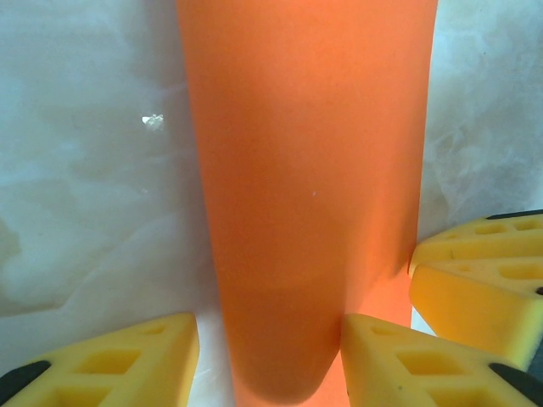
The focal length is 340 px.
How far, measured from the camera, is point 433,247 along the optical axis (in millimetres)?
120

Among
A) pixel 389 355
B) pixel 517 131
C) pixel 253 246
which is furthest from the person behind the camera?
pixel 517 131

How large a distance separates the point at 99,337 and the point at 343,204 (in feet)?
0.24

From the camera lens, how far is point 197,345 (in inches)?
3.68

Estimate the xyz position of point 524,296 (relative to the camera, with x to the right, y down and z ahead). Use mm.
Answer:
(60, 21, 77)

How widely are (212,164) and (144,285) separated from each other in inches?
1.36

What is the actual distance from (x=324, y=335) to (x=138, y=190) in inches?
2.84

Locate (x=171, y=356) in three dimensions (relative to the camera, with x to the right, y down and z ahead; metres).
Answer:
(-0.021, 0.033, 0.073)

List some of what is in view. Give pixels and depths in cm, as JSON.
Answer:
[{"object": "orange paper", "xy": [310, 170], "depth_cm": 9.2}]

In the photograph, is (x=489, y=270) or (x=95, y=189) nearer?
(x=95, y=189)

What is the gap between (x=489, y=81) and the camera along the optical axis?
0.424 ft

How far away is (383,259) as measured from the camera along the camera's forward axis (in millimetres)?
122

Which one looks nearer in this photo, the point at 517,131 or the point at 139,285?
the point at 139,285

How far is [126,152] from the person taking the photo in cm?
7.3

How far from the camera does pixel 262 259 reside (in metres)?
0.09

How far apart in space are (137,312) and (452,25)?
0.13 meters

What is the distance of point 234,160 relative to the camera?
0.270ft

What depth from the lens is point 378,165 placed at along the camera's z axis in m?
0.11
